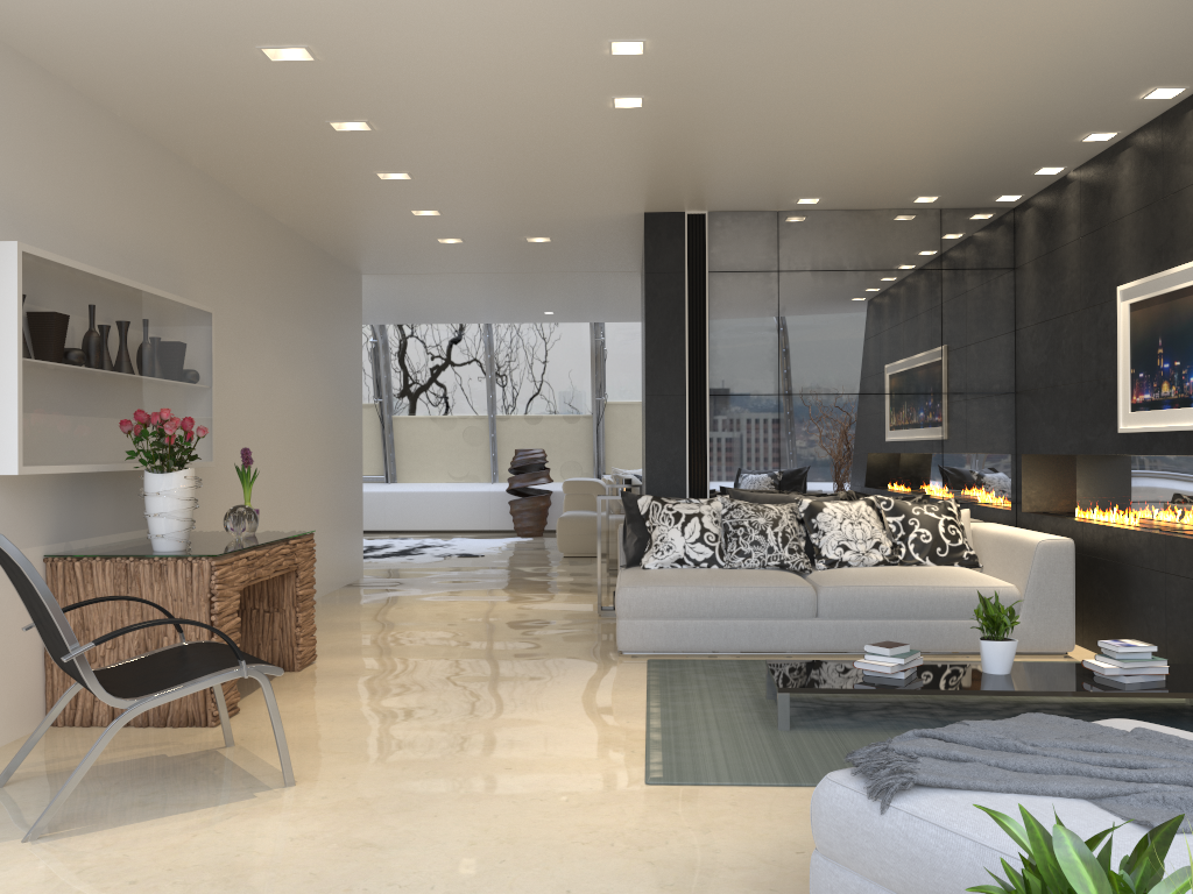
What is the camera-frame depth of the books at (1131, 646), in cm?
453.0
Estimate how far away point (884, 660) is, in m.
4.569
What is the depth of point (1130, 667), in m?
4.460
